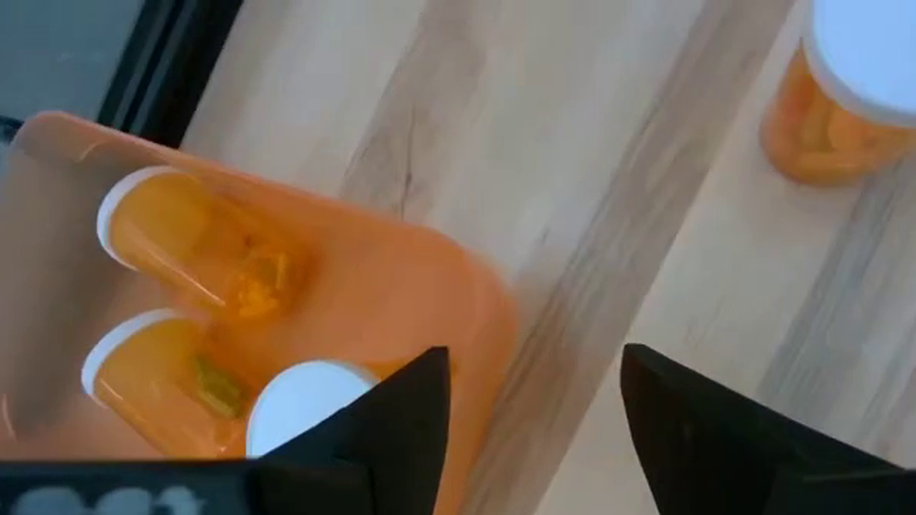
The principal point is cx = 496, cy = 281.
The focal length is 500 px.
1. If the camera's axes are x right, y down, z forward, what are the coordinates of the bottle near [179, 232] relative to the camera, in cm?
(-12.0, -1.9, 18.8)
